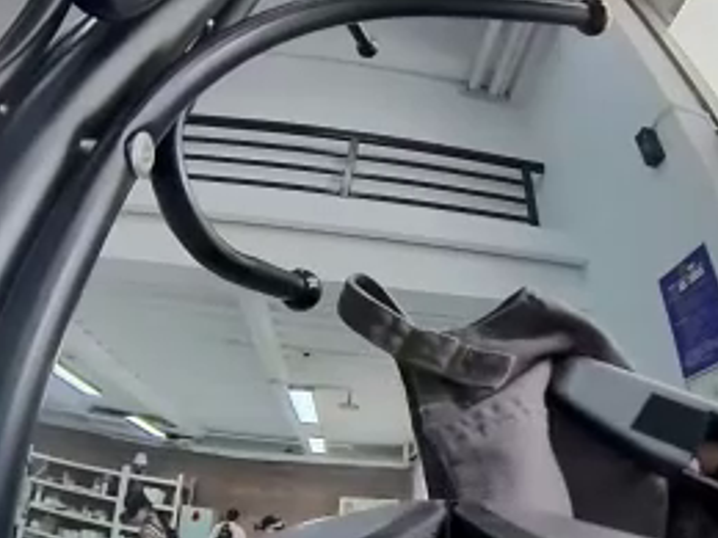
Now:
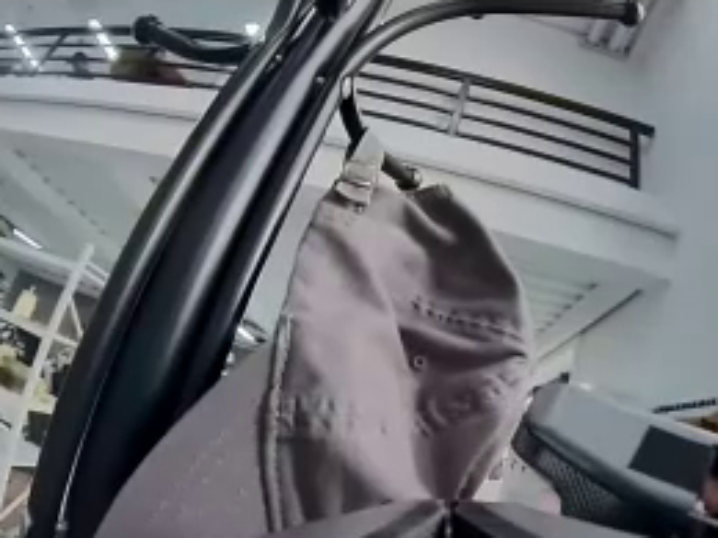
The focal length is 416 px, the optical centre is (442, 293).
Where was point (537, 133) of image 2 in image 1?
[430, 184]
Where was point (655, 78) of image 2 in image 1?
[539, 116]
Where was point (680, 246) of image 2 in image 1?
[589, 276]
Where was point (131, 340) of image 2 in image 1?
moved
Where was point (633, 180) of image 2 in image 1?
[532, 218]
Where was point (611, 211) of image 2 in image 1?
[516, 251]
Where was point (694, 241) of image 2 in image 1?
[602, 268]
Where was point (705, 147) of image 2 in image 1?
[599, 176]
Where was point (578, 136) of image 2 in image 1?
[471, 182]
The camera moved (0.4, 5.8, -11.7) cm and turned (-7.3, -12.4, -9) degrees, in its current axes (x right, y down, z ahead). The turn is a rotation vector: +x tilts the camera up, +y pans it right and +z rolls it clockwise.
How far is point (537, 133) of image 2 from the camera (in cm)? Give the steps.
In image 1: (430, 184)
Lens distortion: too large to triangulate
Depth by eye ≈ 273.1 cm
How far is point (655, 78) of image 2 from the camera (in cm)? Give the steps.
In image 1: (539, 116)
Lens distortion: too large to triangulate
Depth by eye ≈ 289.9 cm
